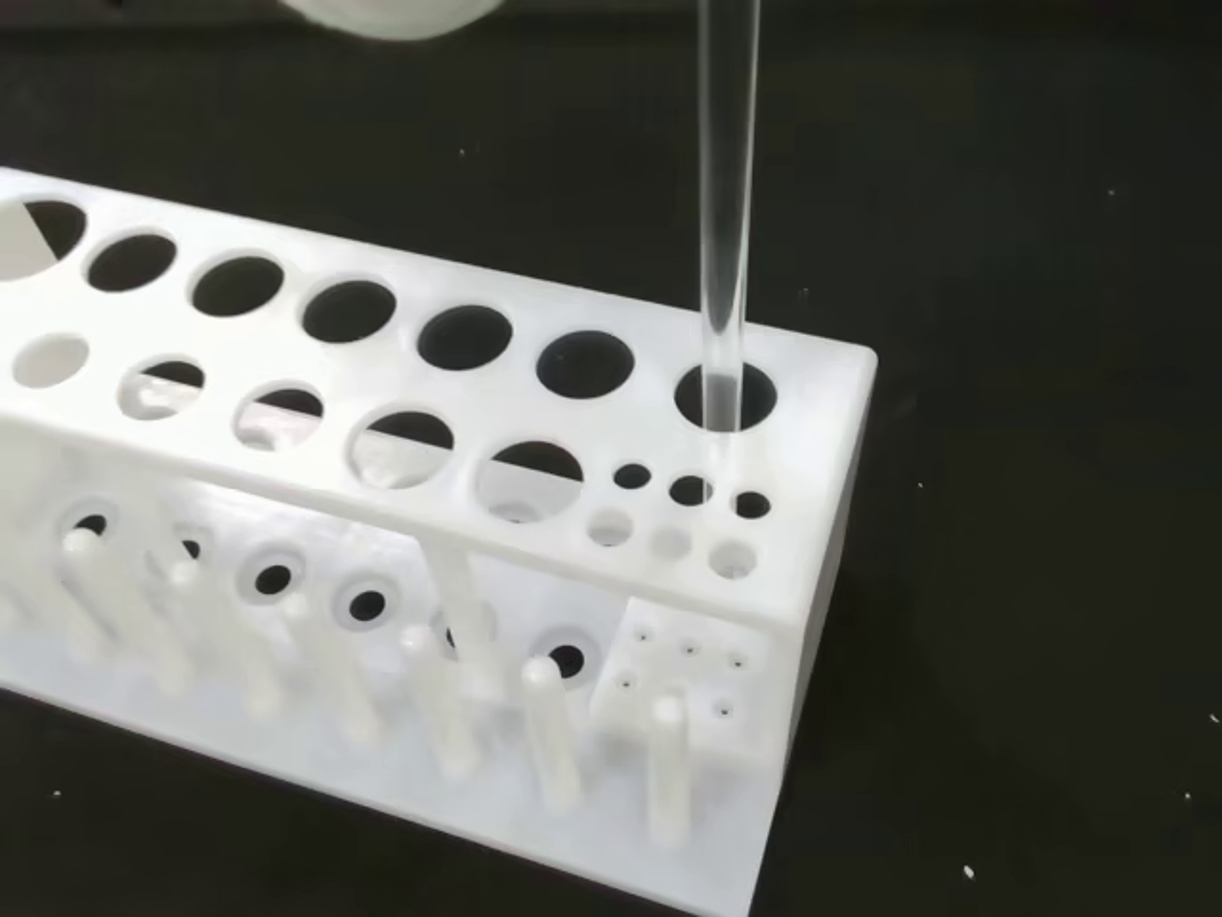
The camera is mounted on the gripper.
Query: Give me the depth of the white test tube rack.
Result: 0.233 m
